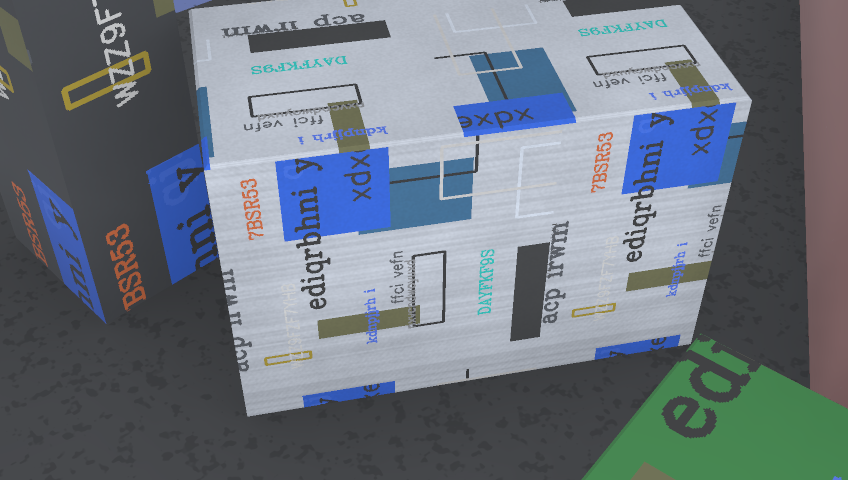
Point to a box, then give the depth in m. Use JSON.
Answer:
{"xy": [457, 186], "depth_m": 0.232}

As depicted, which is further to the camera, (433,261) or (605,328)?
(605,328)

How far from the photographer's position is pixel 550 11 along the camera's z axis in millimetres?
259

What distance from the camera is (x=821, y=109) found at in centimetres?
32.9

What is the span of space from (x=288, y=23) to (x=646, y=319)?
11.6cm

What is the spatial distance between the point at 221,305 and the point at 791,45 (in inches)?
9.17

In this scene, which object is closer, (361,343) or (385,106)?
(385,106)

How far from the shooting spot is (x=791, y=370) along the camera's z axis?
0.281m

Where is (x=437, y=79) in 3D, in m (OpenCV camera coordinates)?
(0.003, -0.035, 0.238)

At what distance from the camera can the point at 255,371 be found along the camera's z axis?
258mm

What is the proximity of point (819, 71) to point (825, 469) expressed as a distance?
0.615ft

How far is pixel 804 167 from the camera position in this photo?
343 millimetres

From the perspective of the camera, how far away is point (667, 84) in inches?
9.31

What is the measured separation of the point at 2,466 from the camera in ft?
0.849

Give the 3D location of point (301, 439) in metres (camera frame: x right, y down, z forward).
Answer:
(-0.030, 0.049, 0.265)

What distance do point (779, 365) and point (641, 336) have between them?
1.48 inches

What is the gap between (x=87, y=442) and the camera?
0.264m

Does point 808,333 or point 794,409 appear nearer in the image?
point 794,409
